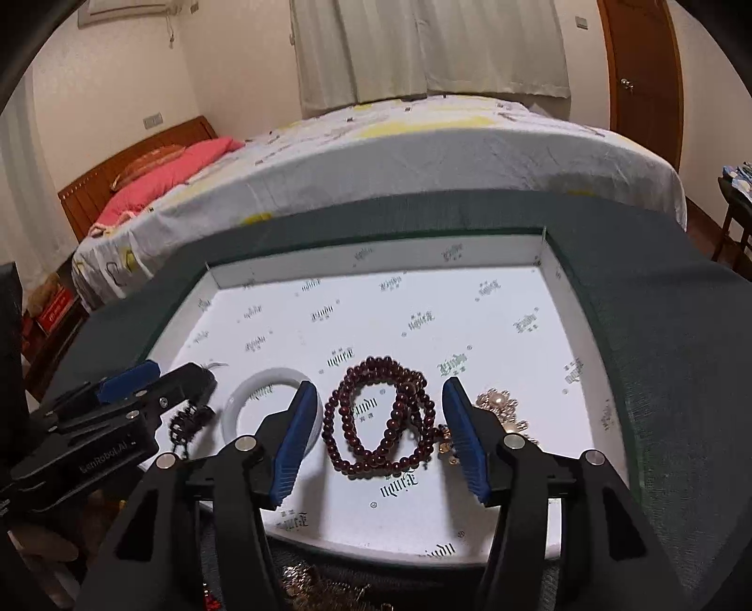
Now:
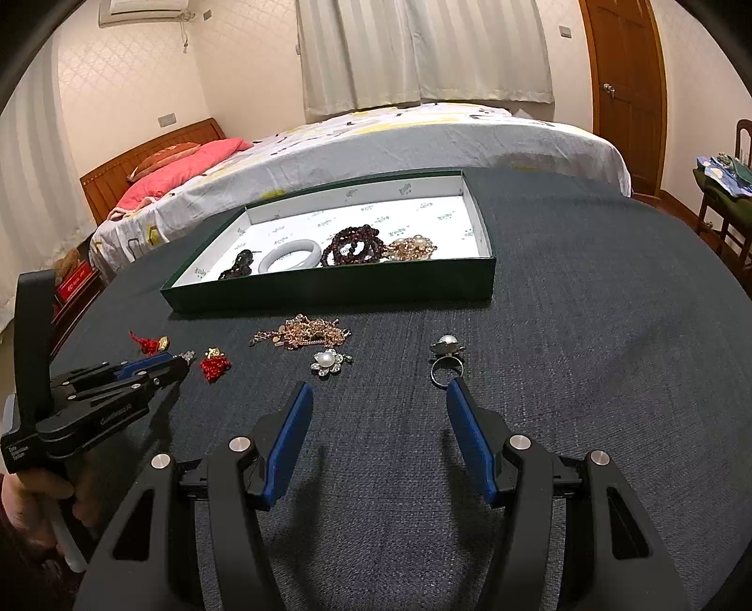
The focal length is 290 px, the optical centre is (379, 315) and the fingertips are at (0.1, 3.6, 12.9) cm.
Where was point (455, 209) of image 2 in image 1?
[538, 304]
